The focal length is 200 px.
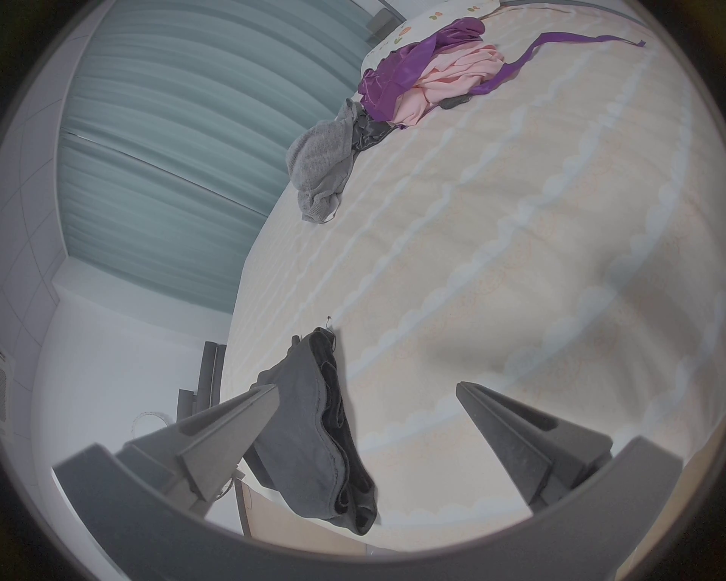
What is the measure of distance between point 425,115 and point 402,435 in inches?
16.66

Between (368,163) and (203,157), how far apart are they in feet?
5.11

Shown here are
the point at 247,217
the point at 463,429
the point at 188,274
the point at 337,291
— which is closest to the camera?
the point at 463,429

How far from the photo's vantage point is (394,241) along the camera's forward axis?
21.2cm

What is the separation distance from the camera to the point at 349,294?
247mm

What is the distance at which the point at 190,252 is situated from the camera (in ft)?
5.09

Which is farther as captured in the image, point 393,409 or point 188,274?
point 188,274

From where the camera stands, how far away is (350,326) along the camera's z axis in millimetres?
227

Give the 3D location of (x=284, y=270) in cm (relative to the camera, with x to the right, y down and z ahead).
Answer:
(-20.3, -5.4, 48.8)

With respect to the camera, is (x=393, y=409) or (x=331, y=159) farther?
(x=331, y=159)

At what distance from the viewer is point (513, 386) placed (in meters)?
0.09

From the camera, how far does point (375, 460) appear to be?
143 millimetres

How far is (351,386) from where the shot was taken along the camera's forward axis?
196mm

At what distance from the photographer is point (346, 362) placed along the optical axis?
0.21m

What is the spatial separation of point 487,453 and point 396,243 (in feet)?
0.65

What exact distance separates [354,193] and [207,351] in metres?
2.64

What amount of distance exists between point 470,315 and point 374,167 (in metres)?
0.29

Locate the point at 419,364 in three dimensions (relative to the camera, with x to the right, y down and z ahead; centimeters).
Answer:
(4.6, 5.8, 14.8)

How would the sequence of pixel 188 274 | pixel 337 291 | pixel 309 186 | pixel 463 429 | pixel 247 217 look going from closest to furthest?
pixel 463 429 < pixel 337 291 < pixel 309 186 < pixel 247 217 < pixel 188 274

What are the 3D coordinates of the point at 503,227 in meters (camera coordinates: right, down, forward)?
(0.107, -0.048, 0.125)

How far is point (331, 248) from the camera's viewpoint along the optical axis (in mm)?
321

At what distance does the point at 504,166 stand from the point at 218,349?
112.26 inches

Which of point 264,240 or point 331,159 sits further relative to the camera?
point 264,240
